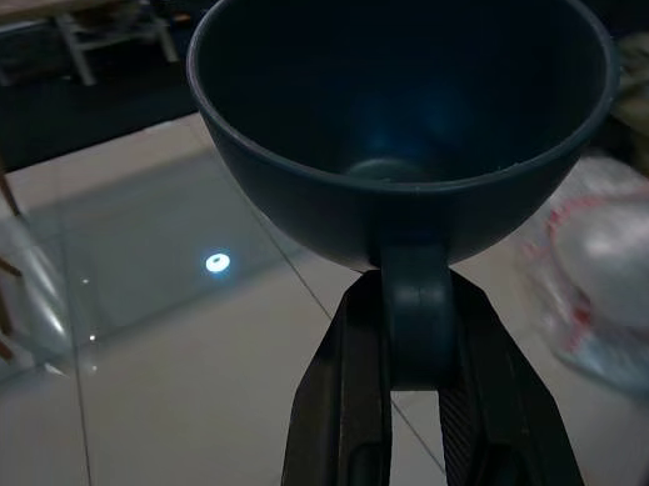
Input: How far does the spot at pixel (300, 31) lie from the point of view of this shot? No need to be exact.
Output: ~0.14 m.
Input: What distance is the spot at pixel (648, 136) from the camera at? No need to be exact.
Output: ~1.00 m.
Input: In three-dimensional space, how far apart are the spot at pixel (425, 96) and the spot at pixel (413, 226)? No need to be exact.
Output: ~0.09 m.
